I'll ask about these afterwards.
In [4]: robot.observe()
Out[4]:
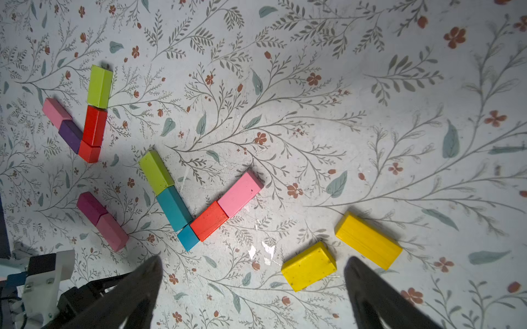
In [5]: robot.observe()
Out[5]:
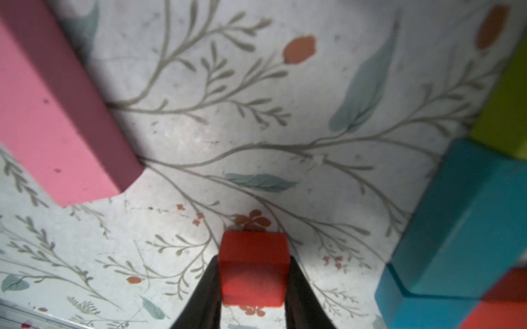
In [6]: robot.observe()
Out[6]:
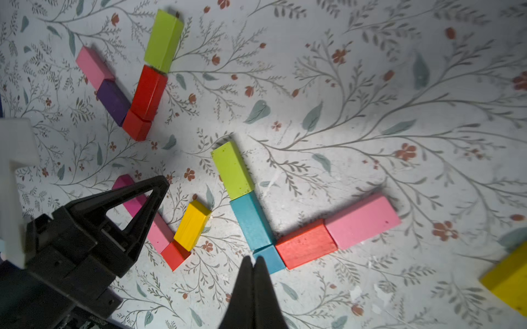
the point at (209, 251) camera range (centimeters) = 25.5
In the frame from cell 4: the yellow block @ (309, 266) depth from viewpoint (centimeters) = 22.2
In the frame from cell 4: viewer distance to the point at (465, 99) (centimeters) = 17.5
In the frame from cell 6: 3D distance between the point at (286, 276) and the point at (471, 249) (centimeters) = 17.8
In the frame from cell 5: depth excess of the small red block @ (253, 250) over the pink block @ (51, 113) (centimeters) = 2.9
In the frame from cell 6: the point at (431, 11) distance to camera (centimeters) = 15.7
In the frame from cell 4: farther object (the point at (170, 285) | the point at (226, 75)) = point at (170, 285)
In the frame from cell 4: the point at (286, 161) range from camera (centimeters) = 23.4
